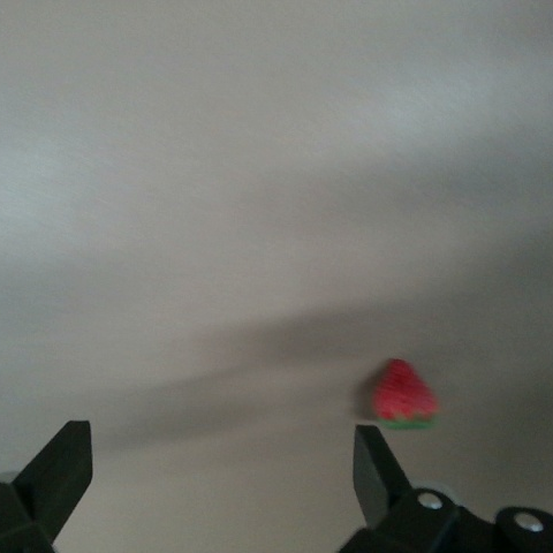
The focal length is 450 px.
Question: So is the small red strawberry near (404, 403) left of the fingers, or right of them?
Answer: right

Question: Along the gripper's axis, how far is the small red strawberry near (404, 403) ahead of the jaws? (in m)
Answer: 0.068

